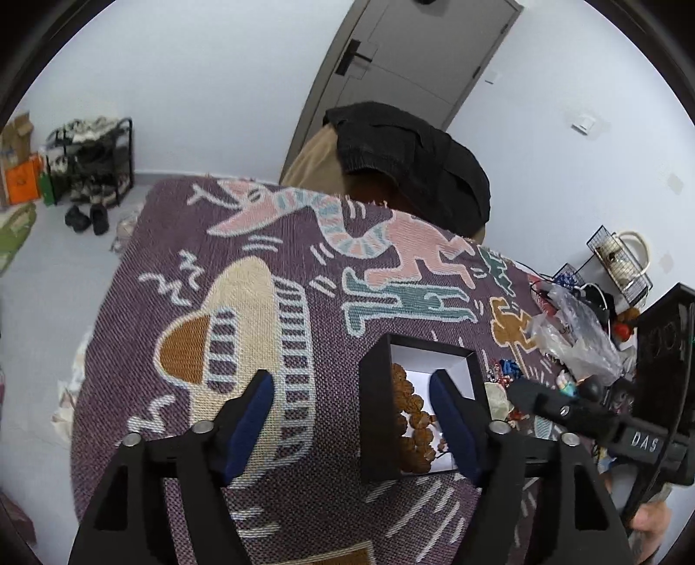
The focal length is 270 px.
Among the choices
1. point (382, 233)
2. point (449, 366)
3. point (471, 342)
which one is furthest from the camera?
point (382, 233)

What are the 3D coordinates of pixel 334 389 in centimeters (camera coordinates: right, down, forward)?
(-1.4, 7.7, 22.8)

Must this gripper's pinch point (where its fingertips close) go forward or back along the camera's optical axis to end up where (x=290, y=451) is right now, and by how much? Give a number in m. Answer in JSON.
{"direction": "forward", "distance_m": 0.049}

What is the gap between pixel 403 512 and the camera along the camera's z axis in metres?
0.17

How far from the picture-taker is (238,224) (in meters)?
0.30

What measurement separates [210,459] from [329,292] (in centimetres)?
24.1

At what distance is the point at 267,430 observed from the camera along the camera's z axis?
18.3cm

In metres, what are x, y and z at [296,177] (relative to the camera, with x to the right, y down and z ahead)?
(-0.116, -0.272, 0.533)

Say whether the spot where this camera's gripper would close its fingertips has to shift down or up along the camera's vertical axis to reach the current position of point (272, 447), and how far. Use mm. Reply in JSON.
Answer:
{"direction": "down", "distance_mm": 75}

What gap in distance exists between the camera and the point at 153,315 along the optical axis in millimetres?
191

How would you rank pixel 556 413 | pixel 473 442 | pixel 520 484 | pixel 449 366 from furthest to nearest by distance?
1. pixel 449 366
2. pixel 556 413
3. pixel 473 442
4. pixel 520 484

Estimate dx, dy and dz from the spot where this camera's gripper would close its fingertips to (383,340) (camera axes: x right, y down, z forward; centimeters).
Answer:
(2.7, -0.4, 8.4)

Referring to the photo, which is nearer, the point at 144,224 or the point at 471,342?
the point at 144,224

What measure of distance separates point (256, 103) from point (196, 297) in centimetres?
142.1

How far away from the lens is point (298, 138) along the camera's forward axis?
4.360ft

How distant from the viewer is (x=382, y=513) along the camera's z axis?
16.9 centimetres

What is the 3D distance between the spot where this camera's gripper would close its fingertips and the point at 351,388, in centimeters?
11.3

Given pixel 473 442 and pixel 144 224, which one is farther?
pixel 144 224

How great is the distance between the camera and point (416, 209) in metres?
0.64

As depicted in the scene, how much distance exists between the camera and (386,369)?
0.641 ft

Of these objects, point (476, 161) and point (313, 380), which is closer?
point (313, 380)

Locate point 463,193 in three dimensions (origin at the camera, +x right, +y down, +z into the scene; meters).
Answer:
(0.281, -0.269, 0.583)

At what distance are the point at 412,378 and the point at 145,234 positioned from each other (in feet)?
1.09

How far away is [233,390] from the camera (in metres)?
0.19

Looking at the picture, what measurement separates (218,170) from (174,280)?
5.020 feet

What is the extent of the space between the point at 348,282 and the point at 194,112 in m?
1.49

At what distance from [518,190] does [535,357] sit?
3.111 feet
